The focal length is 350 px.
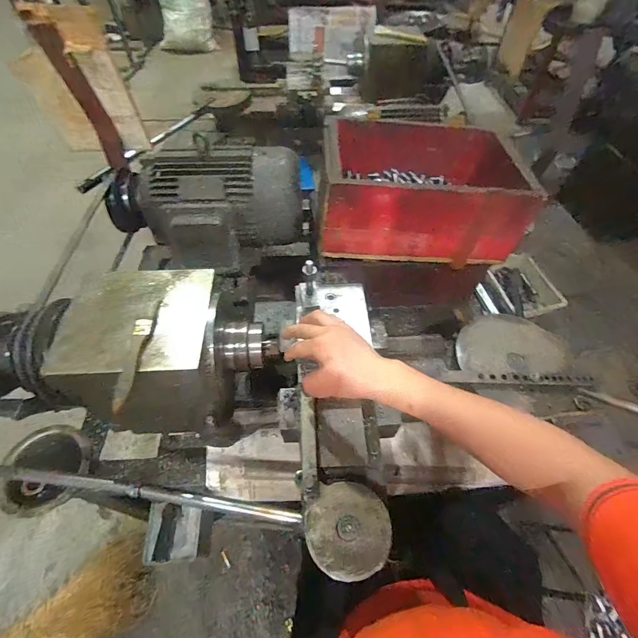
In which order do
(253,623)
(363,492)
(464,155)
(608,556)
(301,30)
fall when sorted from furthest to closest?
(301,30) > (253,623) > (464,155) > (363,492) > (608,556)

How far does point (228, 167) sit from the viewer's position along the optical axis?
0.67 meters

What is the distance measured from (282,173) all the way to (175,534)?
67.7 cm

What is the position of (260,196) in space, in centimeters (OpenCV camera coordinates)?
(-10.8, -22.8, 65.8)

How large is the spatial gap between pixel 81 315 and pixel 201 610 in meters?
1.10

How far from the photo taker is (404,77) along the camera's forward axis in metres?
1.14

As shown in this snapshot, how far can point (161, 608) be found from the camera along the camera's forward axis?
41.87 inches

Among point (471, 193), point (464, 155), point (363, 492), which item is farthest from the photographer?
point (464, 155)

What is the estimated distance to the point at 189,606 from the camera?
1077mm

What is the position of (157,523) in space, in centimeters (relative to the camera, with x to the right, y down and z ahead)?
(-27.4, 34.6, 60.1)

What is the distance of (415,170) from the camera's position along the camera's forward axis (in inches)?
30.71

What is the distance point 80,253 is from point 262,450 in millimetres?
1078

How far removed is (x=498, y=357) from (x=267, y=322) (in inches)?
28.13

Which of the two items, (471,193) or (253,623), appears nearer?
(471,193)

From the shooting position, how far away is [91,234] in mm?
1256

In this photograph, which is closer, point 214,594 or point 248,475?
point 248,475

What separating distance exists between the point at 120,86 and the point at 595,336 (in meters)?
2.14

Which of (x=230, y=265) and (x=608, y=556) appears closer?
(x=608, y=556)

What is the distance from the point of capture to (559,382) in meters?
0.55

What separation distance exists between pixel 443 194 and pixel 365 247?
151 millimetres

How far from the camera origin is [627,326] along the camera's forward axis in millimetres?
1645

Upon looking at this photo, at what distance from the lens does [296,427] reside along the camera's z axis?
515 millimetres

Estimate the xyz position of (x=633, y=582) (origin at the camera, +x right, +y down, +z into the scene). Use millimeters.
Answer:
(212, 178, 239)
